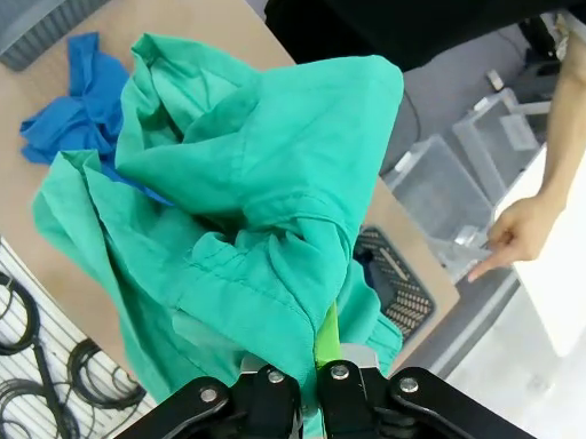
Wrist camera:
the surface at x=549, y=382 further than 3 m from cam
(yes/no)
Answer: No
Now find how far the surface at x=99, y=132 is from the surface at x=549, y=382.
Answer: About 1.86 m
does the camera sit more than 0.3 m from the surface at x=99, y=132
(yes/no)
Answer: Yes
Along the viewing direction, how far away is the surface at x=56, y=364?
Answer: About 0.76 m
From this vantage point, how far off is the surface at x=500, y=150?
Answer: About 1.94 m
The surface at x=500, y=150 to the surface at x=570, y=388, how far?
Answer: About 1.21 m
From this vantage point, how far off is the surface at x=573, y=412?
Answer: About 1.27 m
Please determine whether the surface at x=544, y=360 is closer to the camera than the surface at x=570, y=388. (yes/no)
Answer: No
